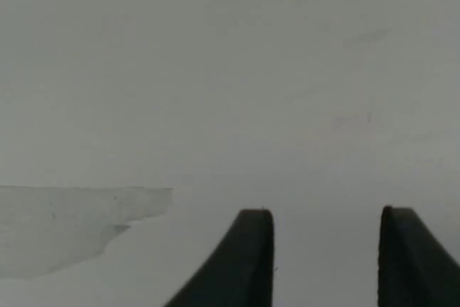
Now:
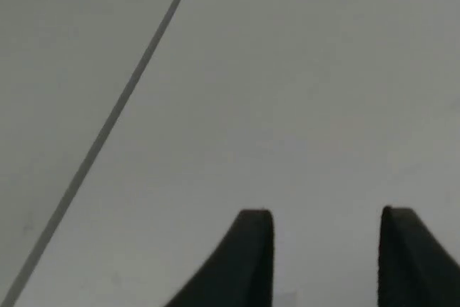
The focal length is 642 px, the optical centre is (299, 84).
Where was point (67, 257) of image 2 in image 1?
out of view
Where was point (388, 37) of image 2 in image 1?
out of view
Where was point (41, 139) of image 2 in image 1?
out of view
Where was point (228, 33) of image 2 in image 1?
out of view
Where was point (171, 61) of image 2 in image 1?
out of view
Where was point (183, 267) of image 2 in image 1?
[49, 152]
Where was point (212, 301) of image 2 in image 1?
on the gripper
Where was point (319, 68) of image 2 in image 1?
out of view
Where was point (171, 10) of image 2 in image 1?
out of view
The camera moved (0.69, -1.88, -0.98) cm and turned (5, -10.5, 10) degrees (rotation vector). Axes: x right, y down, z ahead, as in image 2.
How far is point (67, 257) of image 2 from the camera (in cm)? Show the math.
Same point in image 1: out of view, so can't triangulate
Depth by eye ≈ 38.7 cm
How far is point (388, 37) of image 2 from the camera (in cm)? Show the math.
Same point in image 1: out of view, so can't triangulate
Depth by eye ≈ 41.1 cm
